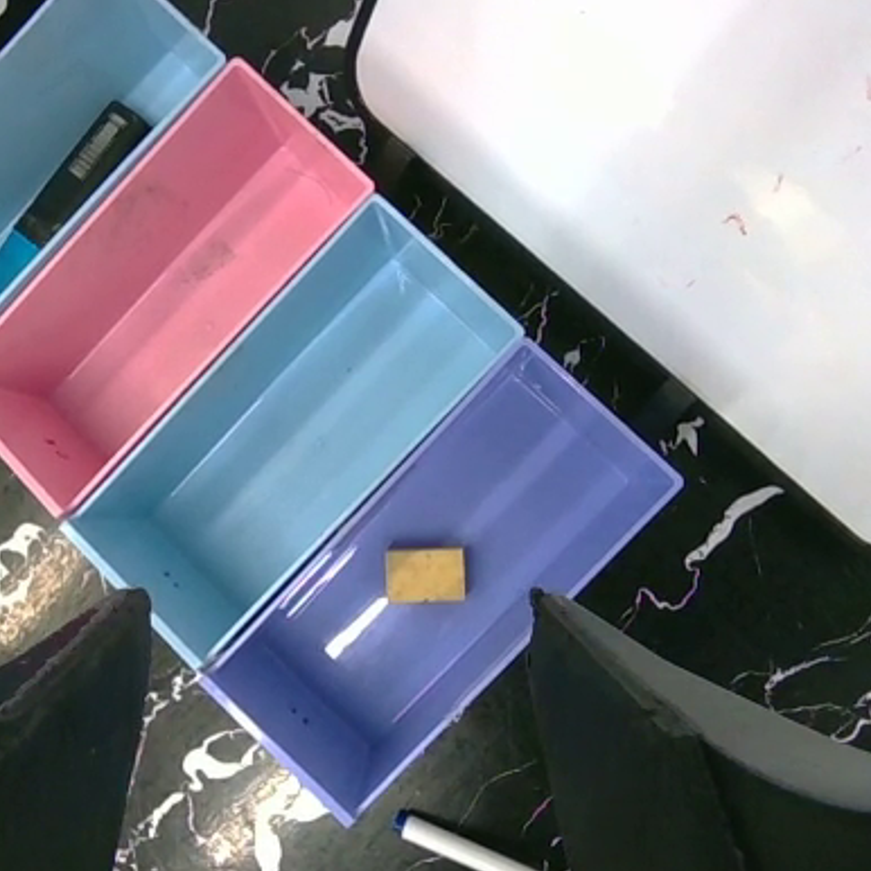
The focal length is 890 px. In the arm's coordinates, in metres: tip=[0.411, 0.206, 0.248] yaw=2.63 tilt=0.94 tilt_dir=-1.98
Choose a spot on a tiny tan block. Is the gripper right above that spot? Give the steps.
Tiny tan block: pixel (420, 576)
Spot straight below the gripper: (414, 574)
Offset right in the picture ≈ 0.003 m
Offset up in the picture ≈ -0.001 m
Picture right, in the arm's axes = (cos(yaw), sin(yaw)) = (cos(2.63), sin(2.63)) = (-0.872, 0.490)
Picture up, in the arm's axes = (-sin(yaw), cos(yaw)) = (-0.490, -0.872)
Move = offset right · picture right + offset up · picture up = 0.003 · (-0.872, 0.490) + (-0.001) · (-0.490, -0.872) = (-0.002, 0.002) m
Target = tip + move = (0.411, 0.206) + (-0.002, 0.002) = (0.409, 0.208) m
Length of the move = √((-0.002)² + 0.002²) = 0.003 m
Lined up (within 0.02 m)? 0.003 < 0.02, so yes
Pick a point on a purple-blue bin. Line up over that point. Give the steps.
Purple-blue bin: pixel (346, 680)
Spot straight below the gripper: (414, 574)
Offset right in the picture ≈ -0.030 m
Offset up in the picture ≈ -0.046 m
Picture right, in the arm's axes = (cos(yaw), sin(yaw)) = (cos(2.63), sin(2.63)) = (-0.872, 0.490)
Picture up, in the arm's axes = (-sin(yaw), cos(yaw)) = (-0.490, -0.872)
Move = offset right · picture right + offset up · picture up = -0.030 · (-0.872, 0.490) + (-0.046) · (-0.490, -0.872) = (0.049, 0.025) m
Target = tip + move = (0.411, 0.206) + (0.049, 0.025) = (0.460, 0.231) m
Length of the move = √(0.049² + 0.025²) = 0.055 m
Lined up before moving (within 0.02 m)? 0.055 ≥ 0.02, so no
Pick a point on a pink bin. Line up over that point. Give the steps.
Pink bin: pixel (231, 204)
Spot straight below the gripper: (414, 574)
Offset right in the picture ≈ -0.079 m
Offset up in the picture ≈ 0.163 m
Picture right, in the arm's axes = (cos(yaw), sin(yaw)) = (cos(2.63), sin(2.63)) = (-0.872, 0.490)
Picture up, in the arm's axes = (-sin(yaw), cos(yaw)) = (-0.490, -0.872)
Move = offset right · picture right + offset up · picture up = -0.079 · (-0.872, 0.490) + 0.163 · (-0.490, -0.872) = (-0.011, -0.181) m
Target = tip + move = (0.411, 0.206) + (-0.011, -0.181) = (0.400, 0.025) m
Length of the move = √((-0.011)² + (-0.181)²) = 0.181 m
Lined up before moving (within 0.02 m)? 0.181 ≥ 0.02, so no
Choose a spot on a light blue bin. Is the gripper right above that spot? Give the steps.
Light blue bin: pixel (382, 335)
Spot straight below the gripper: (414, 574)
Offset right in the picture ≈ -0.013 m
Offset up in the picture ≈ 0.102 m
Picture right, in the arm's axes = (cos(yaw), sin(yaw)) = (cos(2.63), sin(2.63)) = (-0.872, 0.490)
Picture up, in the arm's axes = (-sin(yaw), cos(yaw)) = (-0.490, -0.872)
Move = offset right · picture right + offset up · picture up = -0.013 · (-0.872, 0.490) + 0.102 · (-0.490, -0.872) = (-0.039, -0.095) m
Target = tip + move = (0.411, 0.206) + (-0.039, -0.095) = (0.372, 0.111) m
Length of the move = √((-0.039)² + (-0.095)²) = 0.103 m
Lined up (within 0.02 m)? 0.103 ≥ 0.02, so no
